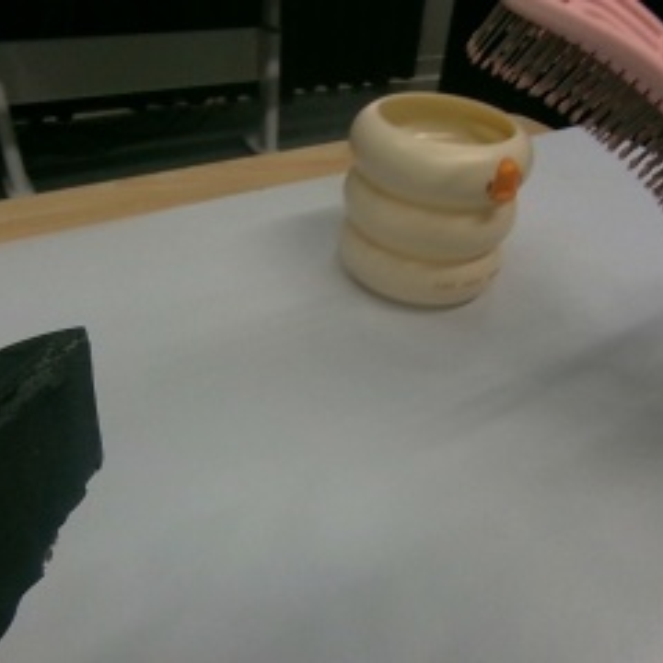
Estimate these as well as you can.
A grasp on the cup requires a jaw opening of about 9.6 cm.
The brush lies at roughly 20.0 cm from the camera.
